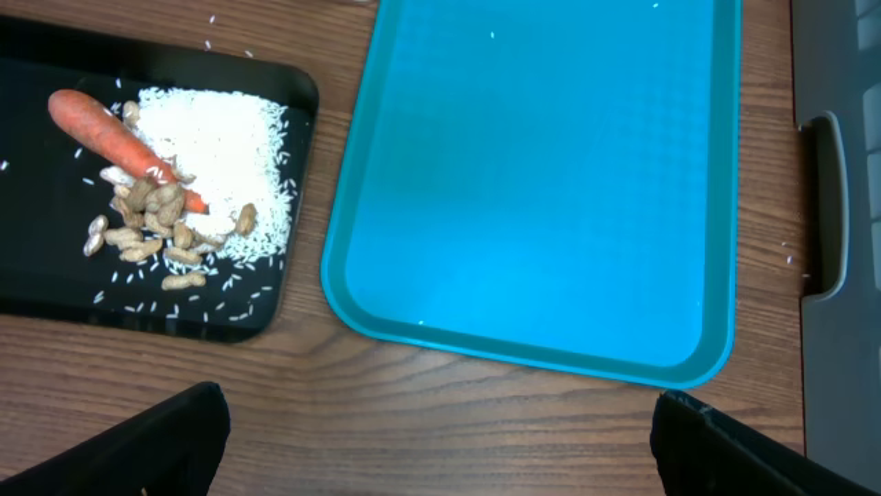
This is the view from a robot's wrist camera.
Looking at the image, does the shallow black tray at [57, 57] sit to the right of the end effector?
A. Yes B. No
B
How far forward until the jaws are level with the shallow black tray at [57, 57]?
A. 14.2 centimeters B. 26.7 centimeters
B
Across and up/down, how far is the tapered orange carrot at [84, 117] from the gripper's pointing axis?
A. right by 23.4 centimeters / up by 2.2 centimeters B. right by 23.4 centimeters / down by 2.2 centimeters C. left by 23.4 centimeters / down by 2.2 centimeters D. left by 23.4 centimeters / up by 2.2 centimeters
D
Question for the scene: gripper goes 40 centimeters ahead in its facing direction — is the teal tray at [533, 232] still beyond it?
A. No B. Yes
A
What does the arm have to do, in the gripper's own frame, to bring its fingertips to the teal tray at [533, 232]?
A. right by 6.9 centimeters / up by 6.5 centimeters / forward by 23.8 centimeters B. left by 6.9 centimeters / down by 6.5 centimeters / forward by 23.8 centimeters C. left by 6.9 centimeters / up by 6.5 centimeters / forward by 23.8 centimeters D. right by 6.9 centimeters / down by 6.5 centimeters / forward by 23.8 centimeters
D
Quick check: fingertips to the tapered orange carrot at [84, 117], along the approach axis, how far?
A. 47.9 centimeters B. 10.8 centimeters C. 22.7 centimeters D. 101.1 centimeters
C
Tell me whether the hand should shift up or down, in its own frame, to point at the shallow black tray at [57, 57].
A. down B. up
B
